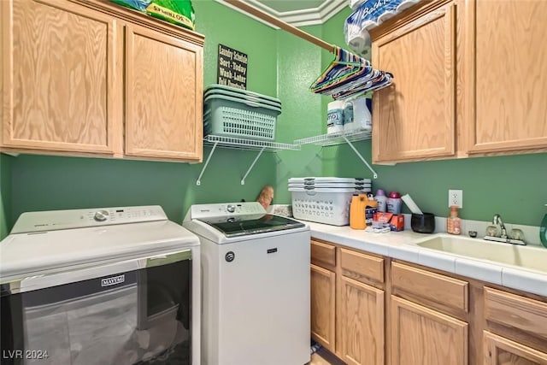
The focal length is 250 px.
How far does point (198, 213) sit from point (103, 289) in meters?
0.80

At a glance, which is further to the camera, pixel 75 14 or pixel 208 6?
pixel 208 6

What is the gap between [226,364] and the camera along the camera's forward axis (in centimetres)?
139

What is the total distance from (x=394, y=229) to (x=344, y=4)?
202 cm

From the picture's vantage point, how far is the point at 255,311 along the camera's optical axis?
4.88 ft

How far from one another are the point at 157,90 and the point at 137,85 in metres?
0.11

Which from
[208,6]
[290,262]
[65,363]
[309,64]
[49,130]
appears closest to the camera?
[65,363]

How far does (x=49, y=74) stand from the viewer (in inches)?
48.9

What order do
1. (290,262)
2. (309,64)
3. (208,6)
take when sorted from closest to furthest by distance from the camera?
1. (290,262)
2. (208,6)
3. (309,64)

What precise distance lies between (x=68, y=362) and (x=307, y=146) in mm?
2217

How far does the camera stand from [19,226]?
4.25ft

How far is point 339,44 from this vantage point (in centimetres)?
234

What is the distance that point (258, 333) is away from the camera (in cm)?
150

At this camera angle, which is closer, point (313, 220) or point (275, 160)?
point (313, 220)

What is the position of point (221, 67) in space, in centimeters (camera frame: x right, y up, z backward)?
(-45, 99, -215)

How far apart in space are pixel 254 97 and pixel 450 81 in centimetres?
121

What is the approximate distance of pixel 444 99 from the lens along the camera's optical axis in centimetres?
139

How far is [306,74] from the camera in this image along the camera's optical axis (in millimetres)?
2506

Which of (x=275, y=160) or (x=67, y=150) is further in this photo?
(x=275, y=160)

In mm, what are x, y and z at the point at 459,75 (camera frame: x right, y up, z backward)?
(1003, 576, -1345)

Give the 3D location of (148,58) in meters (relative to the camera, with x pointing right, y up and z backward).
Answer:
(-0.76, 0.75, -1.51)

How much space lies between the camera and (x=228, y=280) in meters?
1.39

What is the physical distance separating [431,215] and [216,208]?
150 centimetres
